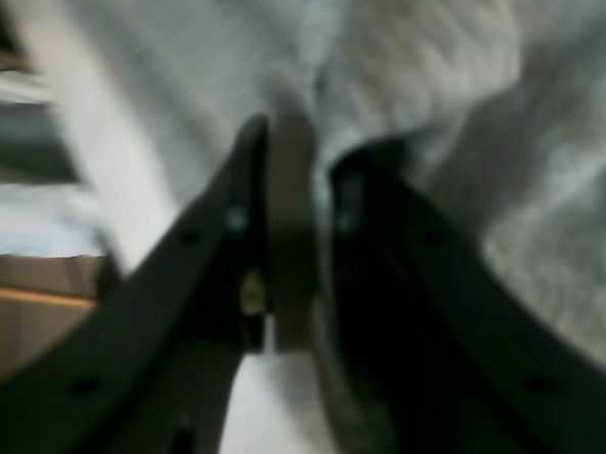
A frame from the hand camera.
Which of these is closer to the viewer: pixel (33, 95) or pixel (130, 360)? Tell me briefly.
Pixel (130, 360).

Where along the depth axis is pixel (61, 185), counting from the camera? Tell me briefly.
Close to 1.004 m.

please estimate depth for pixel (435, 247)
Answer in a sentence.
The camera is 0.081 m from pixel (435, 247).

does the camera sit more than 0.5 m from pixel (62, 219)
Write 1 for yes and 0 for no.
1

Is the gap between the camera and pixel (15, 216) smaller than 0.4 m? Write 1 for yes and 0 for no.
0

distance pixel (496, 364) and pixel (435, 247)
Tell me briefly.
Around 0.023 m.

How far away from the viewer does pixel (496, 364) sit? Answer in a sentence.
The camera is 0.061 m from pixel (496, 364).

